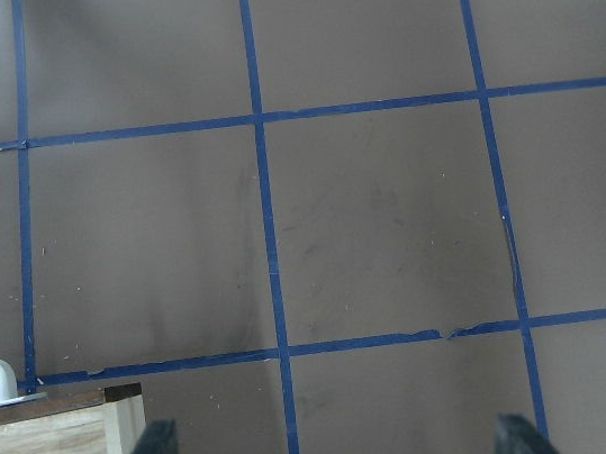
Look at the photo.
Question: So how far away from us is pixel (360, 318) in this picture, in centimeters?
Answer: 50.9cm

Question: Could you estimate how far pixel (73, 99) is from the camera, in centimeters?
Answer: 53.7cm

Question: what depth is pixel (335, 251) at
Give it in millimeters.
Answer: 519mm

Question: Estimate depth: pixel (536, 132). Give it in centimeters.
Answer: 54.6cm

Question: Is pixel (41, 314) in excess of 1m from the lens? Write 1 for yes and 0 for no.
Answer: 0

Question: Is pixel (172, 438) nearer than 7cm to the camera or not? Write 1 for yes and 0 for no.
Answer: 0

